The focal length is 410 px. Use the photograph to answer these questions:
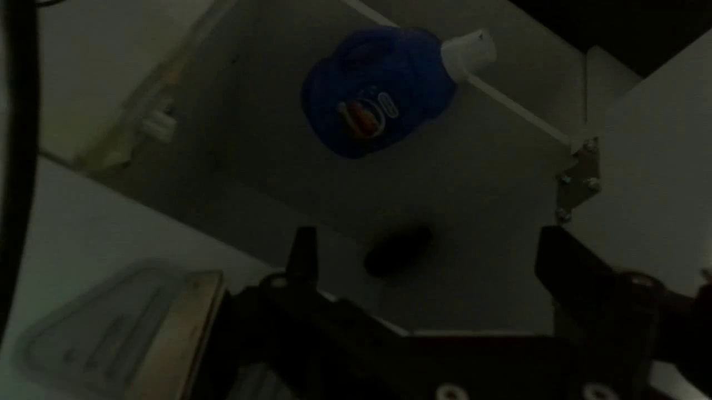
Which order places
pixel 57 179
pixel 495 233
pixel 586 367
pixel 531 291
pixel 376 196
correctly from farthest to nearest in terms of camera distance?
1. pixel 376 196
2. pixel 495 233
3. pixel 531 291
4. pixel 57 179
5. pixel 586 367

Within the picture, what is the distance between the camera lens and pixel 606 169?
0.769ft

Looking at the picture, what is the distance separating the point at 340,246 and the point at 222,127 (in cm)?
19.4

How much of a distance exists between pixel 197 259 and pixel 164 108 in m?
0.081

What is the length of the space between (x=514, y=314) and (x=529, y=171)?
109 millimetres

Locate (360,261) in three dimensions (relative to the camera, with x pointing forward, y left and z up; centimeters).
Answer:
(48.5, -0.6, -7.3)

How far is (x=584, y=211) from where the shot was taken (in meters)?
0.235

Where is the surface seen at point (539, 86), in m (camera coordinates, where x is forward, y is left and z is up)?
(0.361, -0.163, 0.102)

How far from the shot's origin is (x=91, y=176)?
15.4cm

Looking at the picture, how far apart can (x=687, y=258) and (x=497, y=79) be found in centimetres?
24.1

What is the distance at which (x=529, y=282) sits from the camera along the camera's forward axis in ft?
0.838

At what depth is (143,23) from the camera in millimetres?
183

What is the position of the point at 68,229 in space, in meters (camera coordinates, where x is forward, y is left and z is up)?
(0.129, 0.091, -0.009)

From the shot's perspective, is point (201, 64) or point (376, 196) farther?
point (376, 196)

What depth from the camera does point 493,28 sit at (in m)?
0.348

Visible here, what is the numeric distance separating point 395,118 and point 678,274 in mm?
170

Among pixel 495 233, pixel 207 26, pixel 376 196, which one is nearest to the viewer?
pixel 207 26

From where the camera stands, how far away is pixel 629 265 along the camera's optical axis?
0.190 metres

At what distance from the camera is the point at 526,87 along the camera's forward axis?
0.364 metres

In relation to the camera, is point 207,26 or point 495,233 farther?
point 495,233

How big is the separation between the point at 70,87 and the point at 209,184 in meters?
0.290

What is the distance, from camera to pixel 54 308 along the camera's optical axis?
11.9cm

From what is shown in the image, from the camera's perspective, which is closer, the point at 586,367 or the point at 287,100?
the point at 586,367
